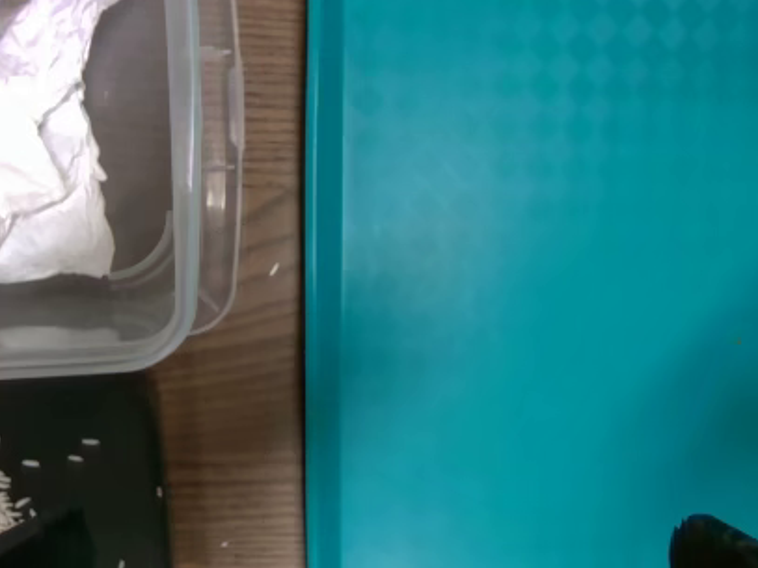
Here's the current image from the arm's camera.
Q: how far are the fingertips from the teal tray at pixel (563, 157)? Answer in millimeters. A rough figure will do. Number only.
232

